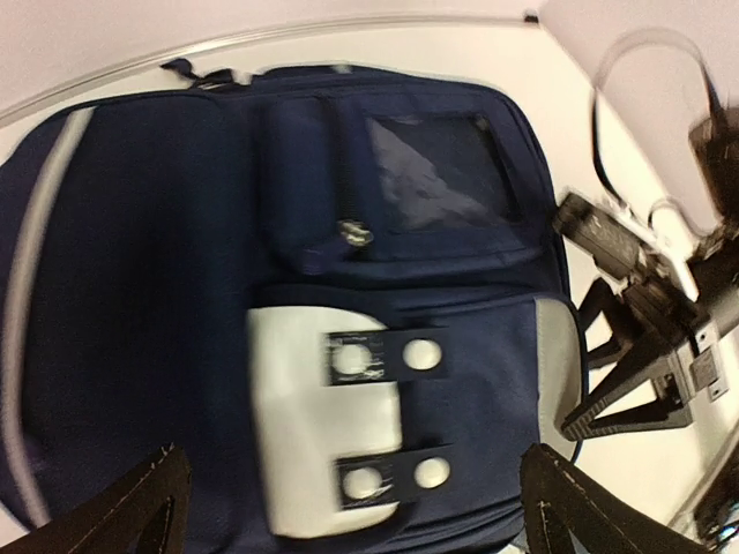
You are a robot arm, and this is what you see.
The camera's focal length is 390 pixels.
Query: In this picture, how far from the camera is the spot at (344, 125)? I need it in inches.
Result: roughly 8.1 inches
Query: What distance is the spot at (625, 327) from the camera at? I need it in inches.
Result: roughly 8.6 inches
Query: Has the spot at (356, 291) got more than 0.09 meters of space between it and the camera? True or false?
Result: true
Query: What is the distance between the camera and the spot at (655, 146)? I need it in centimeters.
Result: roughly 46.2 centimeters
